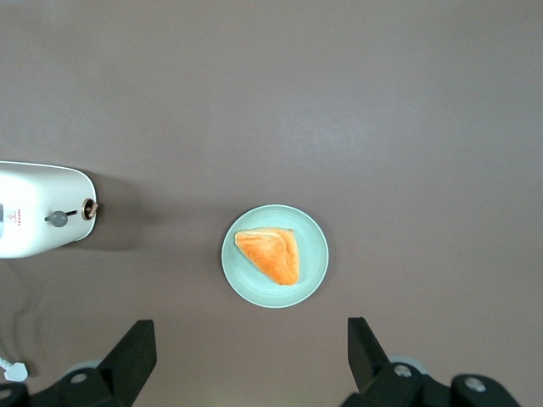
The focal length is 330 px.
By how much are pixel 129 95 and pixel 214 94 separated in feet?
0.508

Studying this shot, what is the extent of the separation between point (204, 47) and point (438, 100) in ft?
1.440

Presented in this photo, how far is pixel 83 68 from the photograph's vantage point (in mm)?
586

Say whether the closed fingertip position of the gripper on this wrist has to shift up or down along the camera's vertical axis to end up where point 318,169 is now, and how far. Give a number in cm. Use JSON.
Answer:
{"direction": "up", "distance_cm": 11.9}

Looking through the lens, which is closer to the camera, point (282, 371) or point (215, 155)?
point (215, 155)

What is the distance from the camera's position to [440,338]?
658 millimetres

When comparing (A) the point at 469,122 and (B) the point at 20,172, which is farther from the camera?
(A) the point at 469,122

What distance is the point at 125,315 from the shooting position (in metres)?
0.641

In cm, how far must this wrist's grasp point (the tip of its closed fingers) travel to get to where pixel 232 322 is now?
52.8

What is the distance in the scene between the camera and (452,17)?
586mm

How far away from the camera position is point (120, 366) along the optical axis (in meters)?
0.106

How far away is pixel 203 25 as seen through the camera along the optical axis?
0.581 metres

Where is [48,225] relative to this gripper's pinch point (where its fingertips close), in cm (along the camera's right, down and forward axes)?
(-32.3, -2.2, 32.1)

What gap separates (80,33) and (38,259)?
430 millimetres

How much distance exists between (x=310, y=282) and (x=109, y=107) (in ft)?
1.628

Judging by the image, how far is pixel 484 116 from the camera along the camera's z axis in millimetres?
608

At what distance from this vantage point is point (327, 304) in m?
0.644

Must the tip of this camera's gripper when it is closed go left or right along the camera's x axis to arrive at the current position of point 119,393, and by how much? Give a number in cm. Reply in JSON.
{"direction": "left", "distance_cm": 4.1}

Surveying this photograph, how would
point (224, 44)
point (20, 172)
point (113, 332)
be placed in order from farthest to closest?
point (113, 332)
point (224, 44)
point (20, 172)

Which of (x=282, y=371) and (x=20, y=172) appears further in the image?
(x=282, y=371)

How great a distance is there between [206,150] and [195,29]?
216 mm

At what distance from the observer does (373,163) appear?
2.015 ft

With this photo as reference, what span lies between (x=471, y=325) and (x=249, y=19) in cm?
73.1

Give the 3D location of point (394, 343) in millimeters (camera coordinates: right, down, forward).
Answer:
(240, 283, 657)

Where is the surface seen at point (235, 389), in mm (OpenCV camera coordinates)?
(-81, 379, 662)

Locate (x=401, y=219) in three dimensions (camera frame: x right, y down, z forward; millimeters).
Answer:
(243, 29, 628)

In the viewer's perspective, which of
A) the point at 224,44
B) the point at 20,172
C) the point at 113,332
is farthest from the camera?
the point at 113,332
